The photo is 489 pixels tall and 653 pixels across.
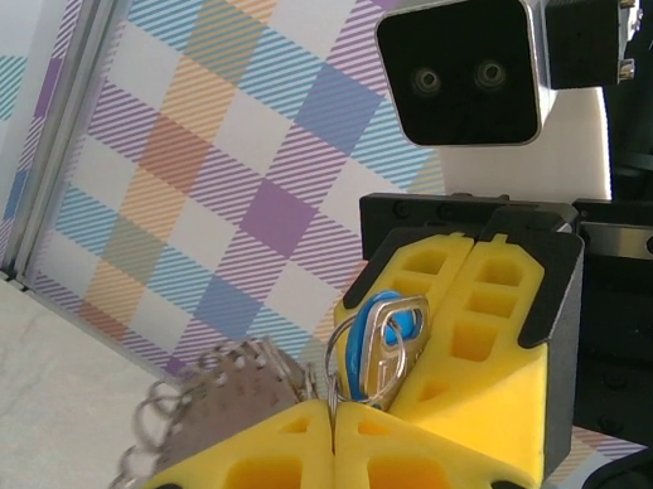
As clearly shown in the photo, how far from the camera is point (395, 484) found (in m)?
0.074

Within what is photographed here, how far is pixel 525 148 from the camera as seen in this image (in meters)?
0.152

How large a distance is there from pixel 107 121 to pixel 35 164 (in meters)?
0.127

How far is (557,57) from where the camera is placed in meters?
0.126

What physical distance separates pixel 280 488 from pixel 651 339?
0.378ft

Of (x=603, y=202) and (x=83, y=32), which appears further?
(x=83, y=32)

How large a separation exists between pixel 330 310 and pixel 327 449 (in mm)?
671

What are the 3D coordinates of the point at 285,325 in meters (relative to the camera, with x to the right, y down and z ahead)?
(-0.063, 0.125, 0.766)

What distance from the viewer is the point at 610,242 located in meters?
0.139

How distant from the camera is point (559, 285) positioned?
0.110 m

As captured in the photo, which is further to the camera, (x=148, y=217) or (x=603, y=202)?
(x=148, y=217)

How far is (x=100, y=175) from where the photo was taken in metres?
0.750

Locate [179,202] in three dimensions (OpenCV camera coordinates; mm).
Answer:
(-218, -63, 737)

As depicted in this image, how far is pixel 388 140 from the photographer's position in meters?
0.642

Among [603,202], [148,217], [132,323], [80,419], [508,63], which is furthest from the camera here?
[132,323]

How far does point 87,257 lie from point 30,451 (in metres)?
0.325

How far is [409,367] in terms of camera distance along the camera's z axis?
0.100 metres
